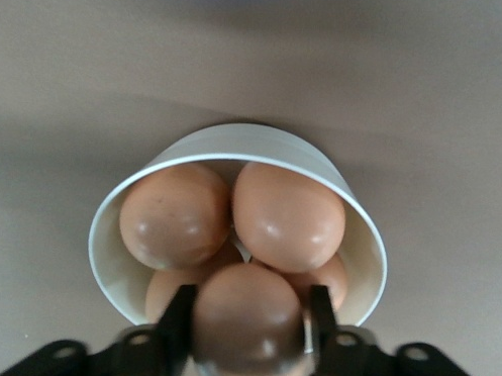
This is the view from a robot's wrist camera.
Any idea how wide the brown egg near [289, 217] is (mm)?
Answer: 43 mm.
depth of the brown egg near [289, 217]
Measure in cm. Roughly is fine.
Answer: 13 cm.
